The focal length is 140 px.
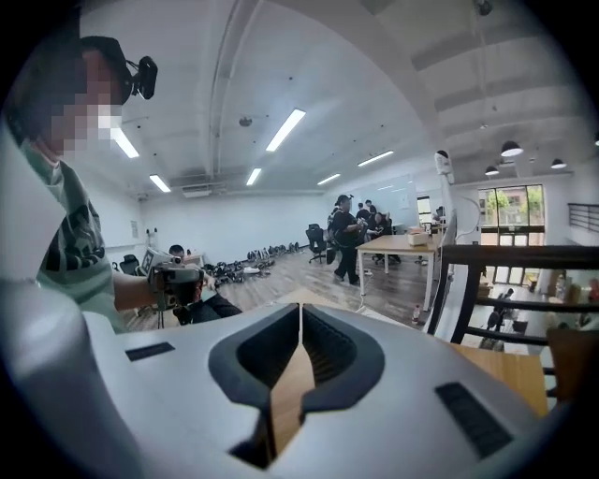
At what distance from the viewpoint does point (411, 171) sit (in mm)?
3738

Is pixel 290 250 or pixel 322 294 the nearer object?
pixel 322 294

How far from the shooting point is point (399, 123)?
9.123 ft

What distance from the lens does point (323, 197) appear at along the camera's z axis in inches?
276.60

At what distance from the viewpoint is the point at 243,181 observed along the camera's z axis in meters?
4.844

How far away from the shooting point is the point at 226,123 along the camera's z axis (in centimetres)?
231.6

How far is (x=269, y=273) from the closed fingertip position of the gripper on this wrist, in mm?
3742

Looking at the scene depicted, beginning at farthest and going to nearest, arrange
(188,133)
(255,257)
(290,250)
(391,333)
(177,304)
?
(290,250) → (255,257) → (188,133) → (177,304) → (391,333)

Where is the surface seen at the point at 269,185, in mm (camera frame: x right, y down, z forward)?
(-1287, -2043, 5430)

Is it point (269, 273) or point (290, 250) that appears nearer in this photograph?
point (269, 273)

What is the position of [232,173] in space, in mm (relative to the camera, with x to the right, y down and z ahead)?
(-2483, -2285, 4597)

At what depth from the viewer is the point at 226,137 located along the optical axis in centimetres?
274.9

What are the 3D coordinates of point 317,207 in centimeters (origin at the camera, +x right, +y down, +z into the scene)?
(81.9, -145.1, 688.2)

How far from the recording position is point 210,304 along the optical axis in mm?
1216

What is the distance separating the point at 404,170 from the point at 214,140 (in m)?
5.574

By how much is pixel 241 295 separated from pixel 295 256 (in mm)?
2837

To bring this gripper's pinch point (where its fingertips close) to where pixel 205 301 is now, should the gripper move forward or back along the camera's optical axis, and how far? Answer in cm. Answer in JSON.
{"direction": "forward", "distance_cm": 110.4}

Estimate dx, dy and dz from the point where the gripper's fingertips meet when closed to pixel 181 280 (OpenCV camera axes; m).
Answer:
(-0.261, 0.045, 0.147)

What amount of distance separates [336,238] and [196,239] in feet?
15.659

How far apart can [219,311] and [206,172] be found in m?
4.403

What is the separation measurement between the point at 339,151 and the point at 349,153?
46.5cm

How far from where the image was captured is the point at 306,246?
6566 millimetres

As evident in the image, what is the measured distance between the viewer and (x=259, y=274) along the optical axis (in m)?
3.636

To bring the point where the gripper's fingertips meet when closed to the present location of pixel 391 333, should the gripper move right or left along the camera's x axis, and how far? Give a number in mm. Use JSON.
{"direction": "right", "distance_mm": 58}

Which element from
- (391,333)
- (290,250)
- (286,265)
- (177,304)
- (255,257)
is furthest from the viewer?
(290,250)

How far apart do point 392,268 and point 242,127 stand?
4.450 meters

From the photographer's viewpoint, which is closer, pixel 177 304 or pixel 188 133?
pixel 177 304
